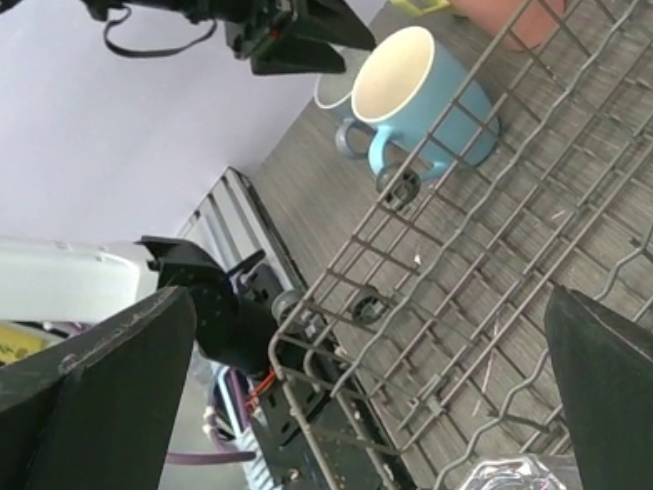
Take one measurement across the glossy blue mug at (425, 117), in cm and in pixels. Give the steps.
Physical size ~ 11.5 cm
Edge pixels: (399, 31), (443, 173)
Size in the image = sqrt((443 - 399)**2 + (173 - 31)**2) = 149 px
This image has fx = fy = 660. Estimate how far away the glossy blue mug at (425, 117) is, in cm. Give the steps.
Distance from the camera = focal length * physical size / size in the image = 660 * 11.5 / 149 = 50.9 cm
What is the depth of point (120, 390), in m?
0.110
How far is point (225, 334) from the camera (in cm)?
54.0
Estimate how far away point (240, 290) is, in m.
0.673
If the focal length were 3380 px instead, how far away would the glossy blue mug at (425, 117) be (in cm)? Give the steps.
Distance from the camera = focal length * physical size / size in the image = 3380 * 11.5 / 149 = 260.9 cm
